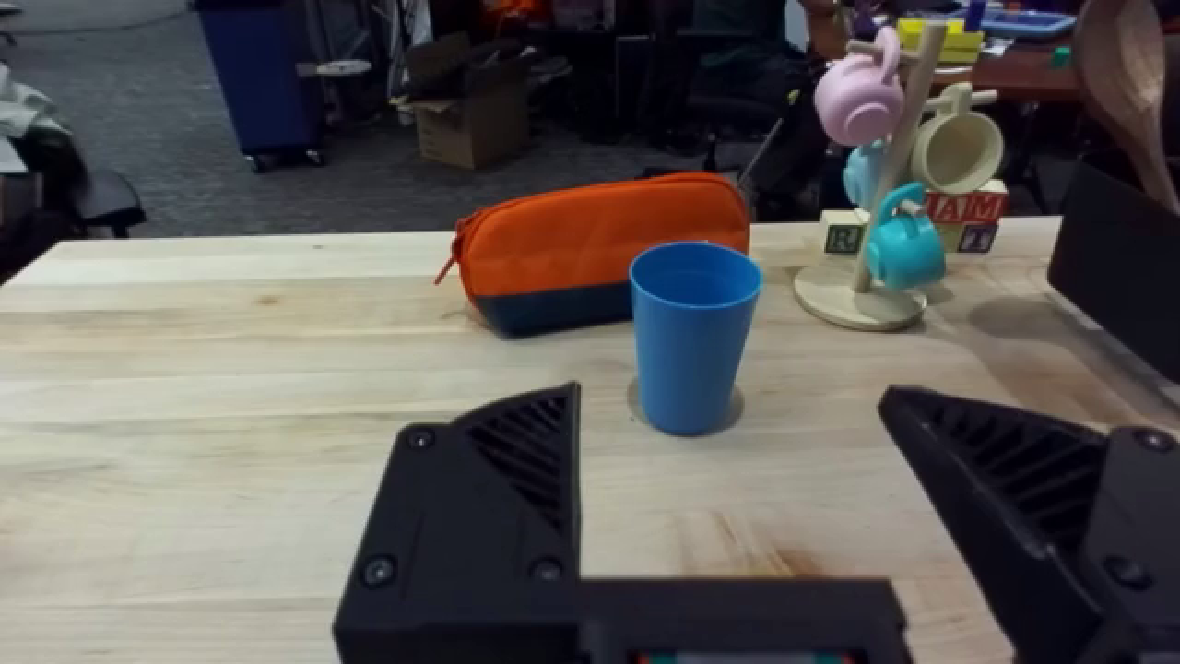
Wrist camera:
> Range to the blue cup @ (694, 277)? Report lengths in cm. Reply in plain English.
The estimated depth of the blue cup @ (694, 277) from the camera is 42.0cm.
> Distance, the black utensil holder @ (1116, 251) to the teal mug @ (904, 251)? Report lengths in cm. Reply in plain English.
The distance of the black utensil holder @ (1116, 251) from the teal mug @ (904, 251) is about 12.8cm.
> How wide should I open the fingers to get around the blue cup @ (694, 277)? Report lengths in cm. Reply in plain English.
To fit around the blue cup @ (694, 277), the fingers should spread 6.1cm.
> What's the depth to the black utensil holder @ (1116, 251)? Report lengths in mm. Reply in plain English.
The depth of the black utensil holder @ (1116, 251) is 437mm.
